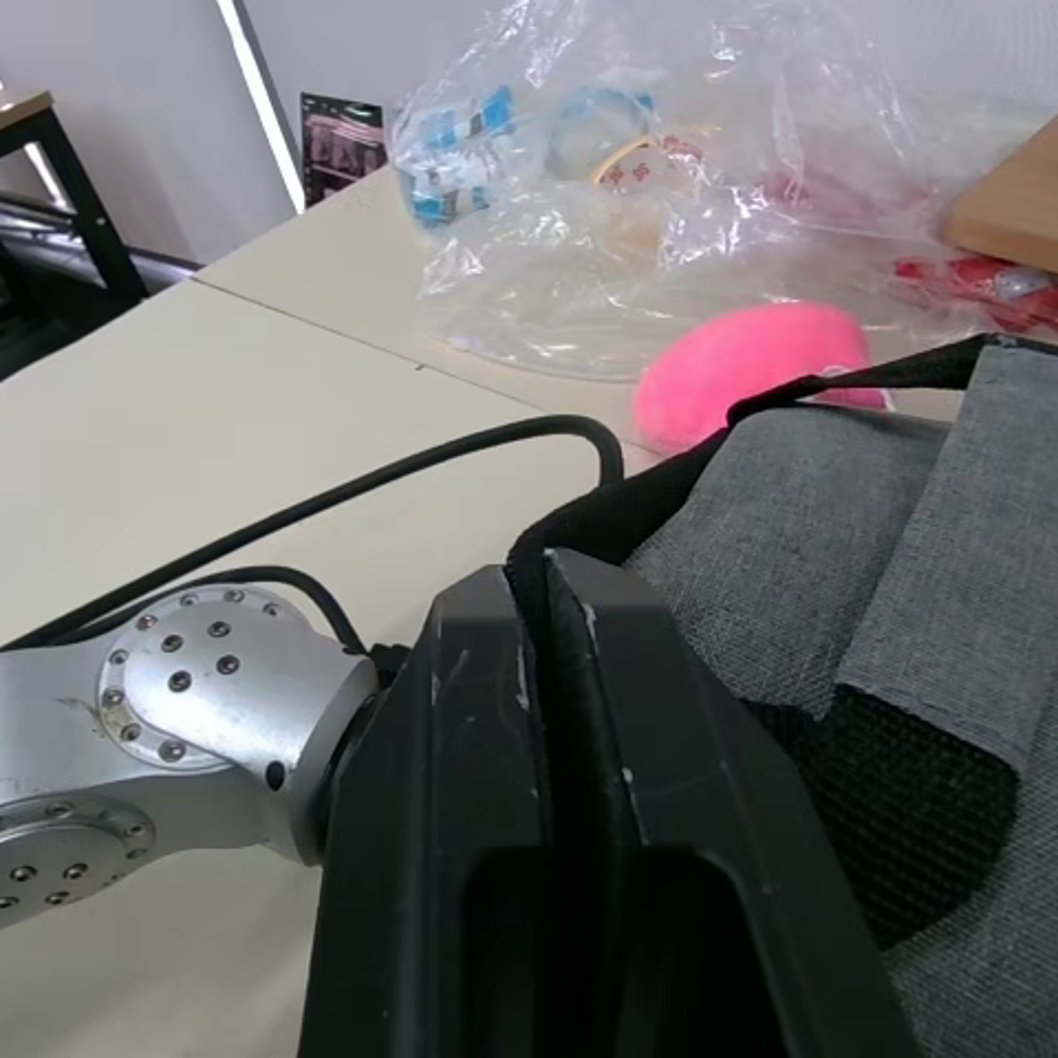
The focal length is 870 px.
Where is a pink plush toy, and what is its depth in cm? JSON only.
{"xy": [741, 353], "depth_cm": 36.9}
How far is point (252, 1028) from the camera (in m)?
0.251
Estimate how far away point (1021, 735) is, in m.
0.088
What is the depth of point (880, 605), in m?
0.101
